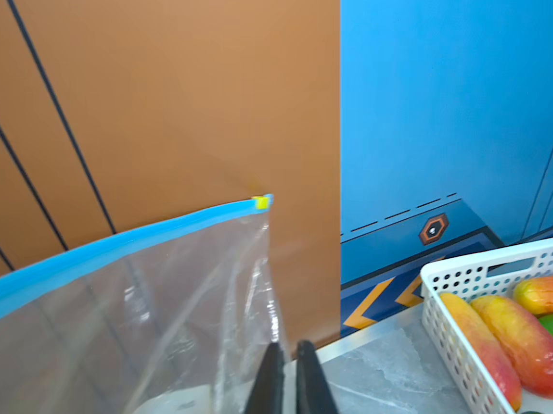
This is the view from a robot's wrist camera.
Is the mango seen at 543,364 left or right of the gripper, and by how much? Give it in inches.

10.3 inches right to line up with the mango seen at 543,364.

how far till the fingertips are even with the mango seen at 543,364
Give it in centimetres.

Still 15.5 centimetres.

